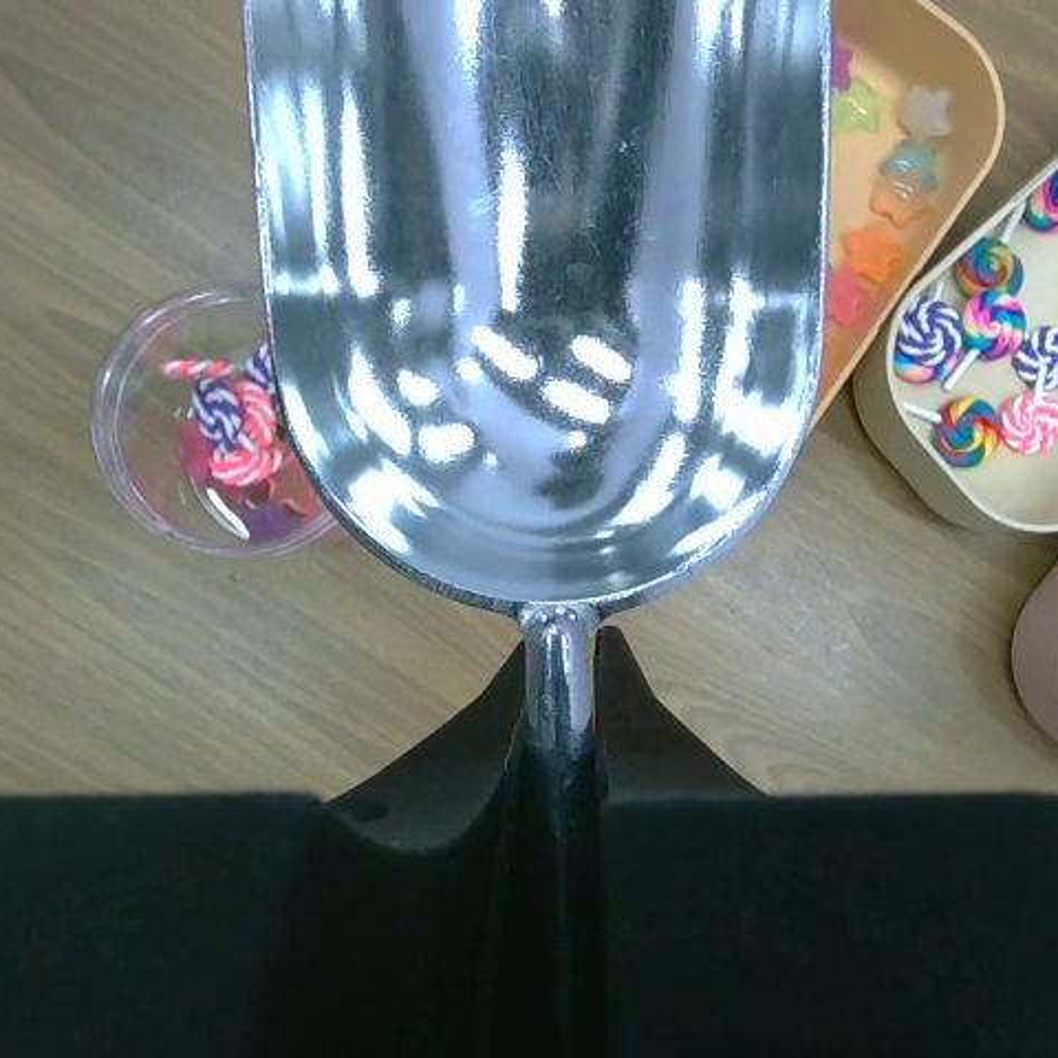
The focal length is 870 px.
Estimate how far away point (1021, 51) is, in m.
0.345
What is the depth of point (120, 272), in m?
0.313
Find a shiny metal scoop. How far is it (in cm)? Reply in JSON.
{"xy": [543, 210], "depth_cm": 10.1}
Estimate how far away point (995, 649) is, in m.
0.337
